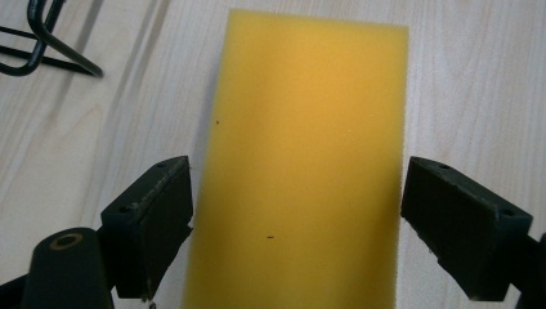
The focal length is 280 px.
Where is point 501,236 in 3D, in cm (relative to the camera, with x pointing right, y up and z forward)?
(5.1, -1.8, 6.1)

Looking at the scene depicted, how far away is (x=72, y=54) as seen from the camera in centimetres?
11.4

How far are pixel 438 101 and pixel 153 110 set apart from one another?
0.14 meters

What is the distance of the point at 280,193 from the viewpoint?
3.68 inches

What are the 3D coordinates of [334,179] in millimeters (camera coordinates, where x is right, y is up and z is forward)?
(21, -9, 94)

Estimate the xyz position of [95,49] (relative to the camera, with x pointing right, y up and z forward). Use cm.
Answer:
(-8.9, 5.3, 14.0)

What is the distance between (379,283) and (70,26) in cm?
18.3

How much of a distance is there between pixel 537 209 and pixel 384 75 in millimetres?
98

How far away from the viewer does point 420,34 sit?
13.9cm

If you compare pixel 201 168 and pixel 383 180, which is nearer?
pixel 383 180

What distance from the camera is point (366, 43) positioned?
10.2 centimetres

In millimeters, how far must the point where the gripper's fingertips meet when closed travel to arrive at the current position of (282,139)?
21

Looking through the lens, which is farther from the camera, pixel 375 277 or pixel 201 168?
pixel 201 168

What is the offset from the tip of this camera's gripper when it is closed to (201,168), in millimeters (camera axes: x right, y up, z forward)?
(-43, 0, 17)

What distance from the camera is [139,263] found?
0.07m

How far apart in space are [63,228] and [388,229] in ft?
0.45

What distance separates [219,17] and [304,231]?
11.4cm

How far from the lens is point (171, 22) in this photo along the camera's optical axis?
14.2 cm

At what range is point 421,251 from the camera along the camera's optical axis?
122 millimetres

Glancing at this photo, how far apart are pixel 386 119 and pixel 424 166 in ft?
0.07

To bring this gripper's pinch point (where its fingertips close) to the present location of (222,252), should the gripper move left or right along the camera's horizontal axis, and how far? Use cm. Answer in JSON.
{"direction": "left", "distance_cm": 2.7}

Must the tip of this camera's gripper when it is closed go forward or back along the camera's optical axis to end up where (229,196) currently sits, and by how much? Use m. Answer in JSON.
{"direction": "back", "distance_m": 0.019}

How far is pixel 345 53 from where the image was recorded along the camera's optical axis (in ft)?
0.33

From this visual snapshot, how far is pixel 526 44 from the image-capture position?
13.7cm
